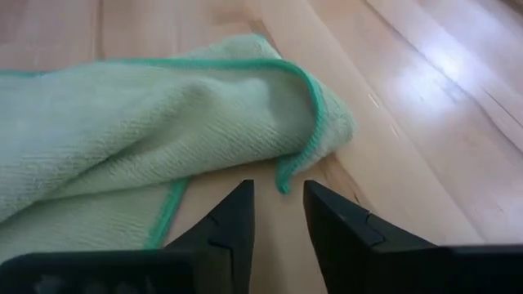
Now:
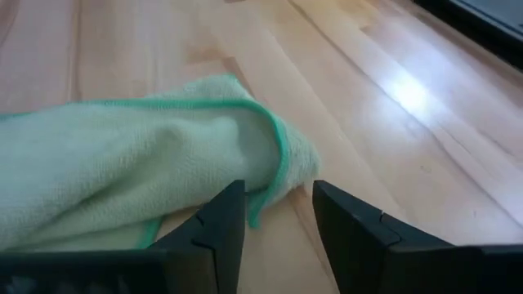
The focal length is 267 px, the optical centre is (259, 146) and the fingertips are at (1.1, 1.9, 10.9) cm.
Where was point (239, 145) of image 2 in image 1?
[270, 106]
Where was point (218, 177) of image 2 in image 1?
[248, 138]
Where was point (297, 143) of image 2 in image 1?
[334, 106]
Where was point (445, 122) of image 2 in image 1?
[493, 89]
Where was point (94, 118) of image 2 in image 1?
[118, 76]
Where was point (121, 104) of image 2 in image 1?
[146, 63]
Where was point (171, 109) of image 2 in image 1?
[198, 69]
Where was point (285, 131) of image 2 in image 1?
[322, 93]
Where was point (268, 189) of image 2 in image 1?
[300, 153]
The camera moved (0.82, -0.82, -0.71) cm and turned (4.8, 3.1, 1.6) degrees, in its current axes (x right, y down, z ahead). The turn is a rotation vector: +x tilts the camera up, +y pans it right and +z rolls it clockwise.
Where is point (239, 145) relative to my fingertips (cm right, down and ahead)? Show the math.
Same point in image 1: (270, 106)
Lens distortion: small
Corrected for the turn = (270, 106) rotated by (-4.8, -3.1, -1.6) degrees = (255, 129)
Shift in x = 255 - 239 = 16 px
Pixels from centre = 255 - 259 = -4 px
Depth = (focal length × move right - pixels from centre × move ahead) / shift = (267 × 0.82 - (-4) × (-0.71)) / 16 = (218.94 - 2.84) / 16 = 216.1 / 16 = 13.5 cm
Right of the camera = (x - centre x) × depth / focal length = (239 - 259) × 13.5 / 267 = -1.0 cm
Down from the camera = (y - centre y) × depth / focal length = (145 - 146) × 13.5 / 267 = -0.1 cm
Offset = (right, down, depth) - fingertips = (-1.0, -0.1, 13.5) - (1.1, 1.9, 10.9) = (-2.1, -2.0, 2.6) cm
Between the fingers? no
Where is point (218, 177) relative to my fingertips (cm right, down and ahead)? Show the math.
Same point in image 1: (248, 138)
Lens distortion: small
Corrected for the turn = (248, 138) rotated by (-4.8, -3.1, -1.6) degrees = (234, 161)
Shift in x = 234 - 218 = 16 px
Pixels from centre = 234 - 259 = -25 px
Depth = (focal length × move right - pixels from centre × move ahead) / shift = (267 × 0.82 - (-25) × (-0.71)) / 16 = (218.94 - 17.75) / 16 = 201.19 / 16 = 12.6 cm
Right of the camera = (x - centre x) × depth / focal length = (218 - 259) × 12.6 / 267 = -1.9 cm
Down from the camera = (y - centre y) × depth / focal length = (177 - 146) × 12.6 / 267 = 1.5 cm
Offset = (right, down, depth) - fingertips = (-1.9, 1.5, 12.6) - (1.1, 1.9, 10.9) = (-3.0, -0.4, 1.7) cm
Between the fingers? no
